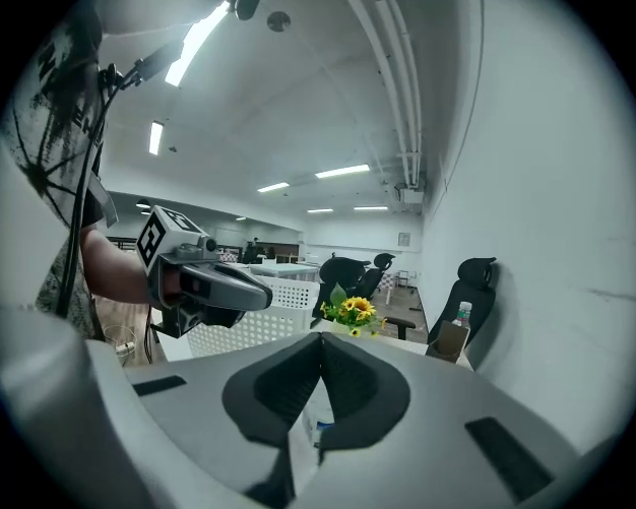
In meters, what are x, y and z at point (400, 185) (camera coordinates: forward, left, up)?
(3.566, -2.170, 1.827)

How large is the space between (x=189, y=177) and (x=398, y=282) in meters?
8.001

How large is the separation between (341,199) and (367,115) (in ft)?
12.720

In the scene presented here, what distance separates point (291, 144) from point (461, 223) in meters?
3.835

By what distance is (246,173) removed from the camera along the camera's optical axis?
4.667 m

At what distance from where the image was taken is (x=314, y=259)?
4.352 meters

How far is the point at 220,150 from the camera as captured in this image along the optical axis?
3454mm

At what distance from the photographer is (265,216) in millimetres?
5838

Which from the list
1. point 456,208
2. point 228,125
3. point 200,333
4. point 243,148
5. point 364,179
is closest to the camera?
point 200,333

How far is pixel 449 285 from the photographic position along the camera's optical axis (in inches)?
55.78

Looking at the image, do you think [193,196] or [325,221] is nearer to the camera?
[193,196]

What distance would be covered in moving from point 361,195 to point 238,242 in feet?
16.603

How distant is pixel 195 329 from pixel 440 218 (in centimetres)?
308.3

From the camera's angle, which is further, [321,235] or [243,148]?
[321,235]

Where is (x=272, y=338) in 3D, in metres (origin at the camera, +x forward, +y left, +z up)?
(0.287, 0.093, -0.173)

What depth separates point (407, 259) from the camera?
17.467 feet

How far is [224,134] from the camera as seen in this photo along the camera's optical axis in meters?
2.845

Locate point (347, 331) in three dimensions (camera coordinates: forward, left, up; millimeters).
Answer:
(496, -104, -269)

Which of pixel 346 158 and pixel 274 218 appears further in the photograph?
pixel 274 218

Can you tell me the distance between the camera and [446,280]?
5.154 ft

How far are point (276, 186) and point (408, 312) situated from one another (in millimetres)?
4699

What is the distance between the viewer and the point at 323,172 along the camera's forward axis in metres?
3.207

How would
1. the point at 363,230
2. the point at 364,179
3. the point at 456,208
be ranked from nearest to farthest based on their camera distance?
the point at 456,208, the point at 364,179, the point at 363,230
